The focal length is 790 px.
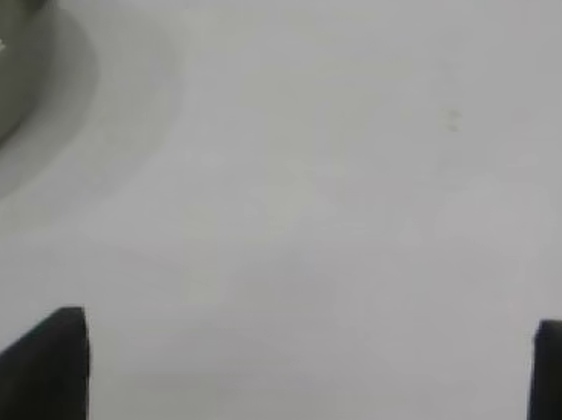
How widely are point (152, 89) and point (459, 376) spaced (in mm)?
253

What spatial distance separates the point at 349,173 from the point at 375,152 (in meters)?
0.022

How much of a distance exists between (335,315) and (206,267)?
70 millimetres

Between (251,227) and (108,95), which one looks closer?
(251,227)

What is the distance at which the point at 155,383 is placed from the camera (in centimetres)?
36.1

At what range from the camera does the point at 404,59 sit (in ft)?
1.616

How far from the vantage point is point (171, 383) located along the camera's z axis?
0.361 m

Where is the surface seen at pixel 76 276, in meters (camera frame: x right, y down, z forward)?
(-0.101, 0.033, 0.400)

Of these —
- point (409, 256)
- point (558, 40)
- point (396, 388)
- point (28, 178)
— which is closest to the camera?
point (396, 388)

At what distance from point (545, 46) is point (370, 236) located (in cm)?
19.1

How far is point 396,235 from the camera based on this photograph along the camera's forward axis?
0.405 metres

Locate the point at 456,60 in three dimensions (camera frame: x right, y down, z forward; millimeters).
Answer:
(111, -95, 489)

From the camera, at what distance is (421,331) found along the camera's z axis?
36.9 centimetres

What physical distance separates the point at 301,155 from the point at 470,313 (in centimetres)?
13.2

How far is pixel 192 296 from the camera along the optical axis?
1.276 feet

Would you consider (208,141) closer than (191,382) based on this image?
No

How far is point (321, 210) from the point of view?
0.418 meters

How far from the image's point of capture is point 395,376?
0.356 m

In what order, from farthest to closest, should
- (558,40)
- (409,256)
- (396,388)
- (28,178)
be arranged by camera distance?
1. (558,40)
2. (28,178)
3. (409,256)
4. (396,388)

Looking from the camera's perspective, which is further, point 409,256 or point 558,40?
point 558,40

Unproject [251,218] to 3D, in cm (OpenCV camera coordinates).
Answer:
(-1.6, 0.4, 41.7)

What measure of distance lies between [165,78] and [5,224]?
0.133 meters

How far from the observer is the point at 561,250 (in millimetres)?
394
